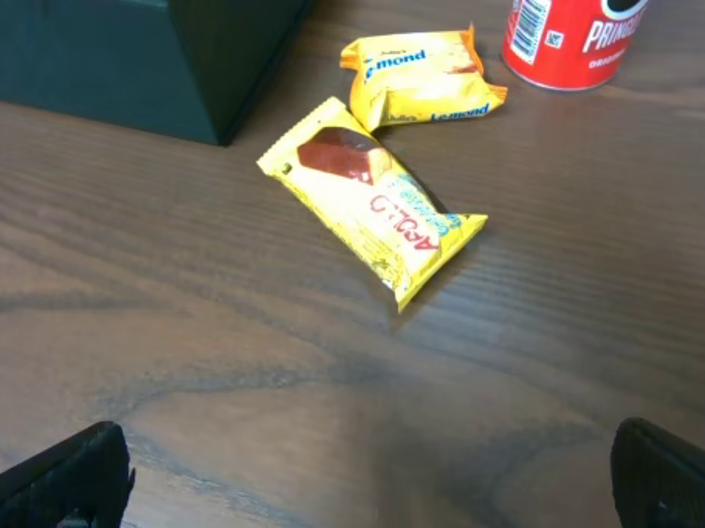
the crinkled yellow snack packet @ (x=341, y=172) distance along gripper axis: 15 cm
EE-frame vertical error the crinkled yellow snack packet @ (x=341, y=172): 2 cm up
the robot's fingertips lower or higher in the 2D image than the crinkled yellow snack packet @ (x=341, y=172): lower
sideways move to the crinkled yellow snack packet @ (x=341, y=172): 1 cm left
